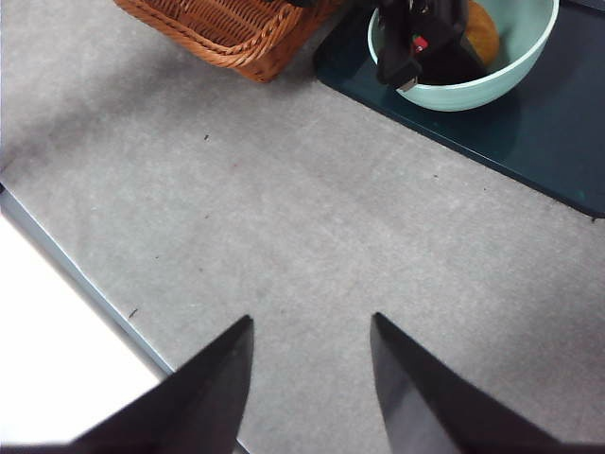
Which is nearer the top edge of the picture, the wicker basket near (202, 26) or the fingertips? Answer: The wicker basket near (202, 26) is closer to the top edge than the fingertips.
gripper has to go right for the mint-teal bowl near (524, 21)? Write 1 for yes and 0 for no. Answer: 1
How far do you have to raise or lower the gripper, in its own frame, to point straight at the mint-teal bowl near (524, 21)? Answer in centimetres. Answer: It's 9.7 centimetres up.
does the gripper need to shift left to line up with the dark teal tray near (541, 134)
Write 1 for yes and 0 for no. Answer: 0
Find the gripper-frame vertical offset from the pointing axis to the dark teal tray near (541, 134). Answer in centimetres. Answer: You'd move 2.2 centimetres up.
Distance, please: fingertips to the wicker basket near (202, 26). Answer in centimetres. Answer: 38.6 centimetres.
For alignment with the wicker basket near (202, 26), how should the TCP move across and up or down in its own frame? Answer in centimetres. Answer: Move the gripper 10.5 centimetres left and 10.3 centimetres up.
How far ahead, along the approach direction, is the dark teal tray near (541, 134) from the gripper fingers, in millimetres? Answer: 202 millimetres along the approach axis.
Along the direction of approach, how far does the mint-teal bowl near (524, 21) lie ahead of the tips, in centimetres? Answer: 22.7 centimetres.
